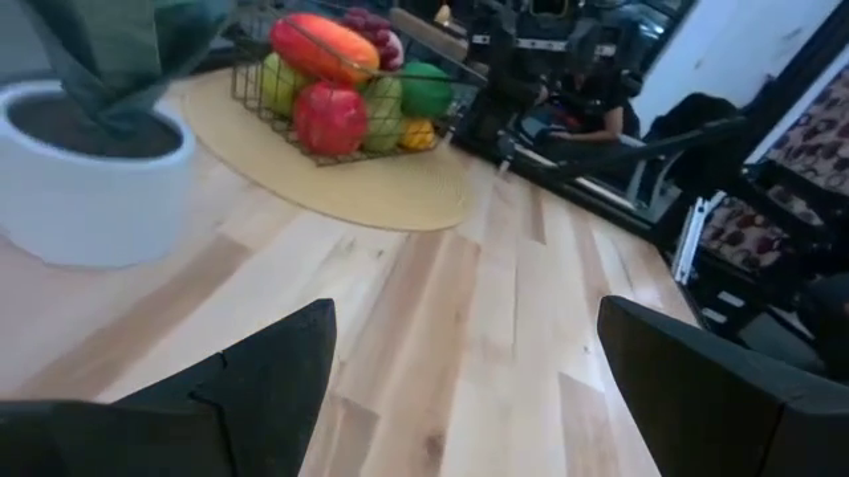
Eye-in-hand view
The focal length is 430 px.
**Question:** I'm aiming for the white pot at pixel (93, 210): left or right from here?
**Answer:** Left.

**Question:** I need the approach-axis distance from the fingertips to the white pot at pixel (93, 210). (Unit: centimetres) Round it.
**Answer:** 13 cm.

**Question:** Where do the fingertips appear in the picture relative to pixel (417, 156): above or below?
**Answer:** Below.

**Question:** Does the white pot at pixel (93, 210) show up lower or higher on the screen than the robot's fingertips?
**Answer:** Higher.

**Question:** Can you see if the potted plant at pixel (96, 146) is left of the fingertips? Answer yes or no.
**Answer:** Yes.

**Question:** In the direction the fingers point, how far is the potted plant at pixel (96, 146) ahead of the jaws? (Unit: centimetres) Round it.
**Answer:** 14 cm.

